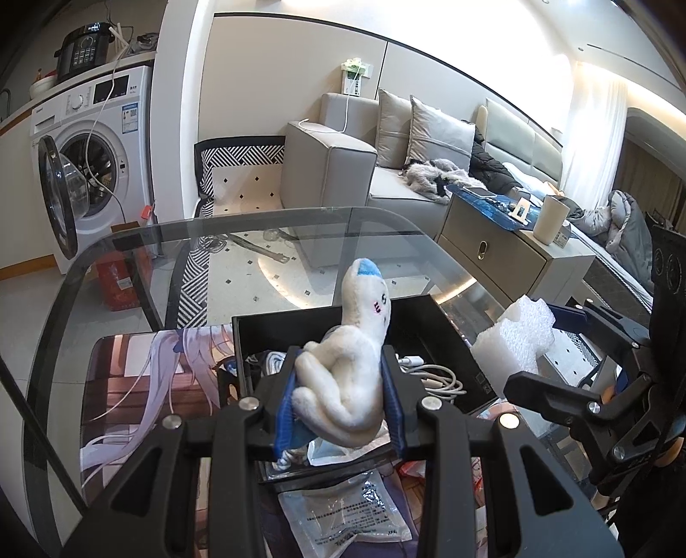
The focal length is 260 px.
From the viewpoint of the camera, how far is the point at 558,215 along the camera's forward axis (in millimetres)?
519

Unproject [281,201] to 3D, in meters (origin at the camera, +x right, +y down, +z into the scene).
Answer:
(-0.361, -0.508, 1.522)

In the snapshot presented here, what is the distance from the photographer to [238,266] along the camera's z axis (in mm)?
361

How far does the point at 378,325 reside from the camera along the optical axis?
117mm

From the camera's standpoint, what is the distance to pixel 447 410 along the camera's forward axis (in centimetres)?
7.3

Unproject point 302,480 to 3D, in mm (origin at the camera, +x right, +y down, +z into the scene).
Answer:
(-21, 108, 116)

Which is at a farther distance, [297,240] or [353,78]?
[353,78]

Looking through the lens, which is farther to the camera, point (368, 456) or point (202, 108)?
point (202, 108)

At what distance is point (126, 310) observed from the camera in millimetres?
242

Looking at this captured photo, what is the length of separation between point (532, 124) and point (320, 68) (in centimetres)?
227.0

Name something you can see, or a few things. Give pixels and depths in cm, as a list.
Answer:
- black box [412, 317]: 24.7 cm
- white plush toy [348, 368]: 9.7 cm
- grey cabinet [506, 253]: 66.0 cm
- printed mat [137, 377]: 18.6 cm

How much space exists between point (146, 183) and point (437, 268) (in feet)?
3.465

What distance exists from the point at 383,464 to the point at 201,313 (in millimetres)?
245

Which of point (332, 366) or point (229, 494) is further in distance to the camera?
point (332, 366)

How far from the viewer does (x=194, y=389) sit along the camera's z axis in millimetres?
198

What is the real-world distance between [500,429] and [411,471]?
0.142 m

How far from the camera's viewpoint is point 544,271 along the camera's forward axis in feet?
1.812

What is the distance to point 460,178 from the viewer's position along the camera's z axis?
1135mm
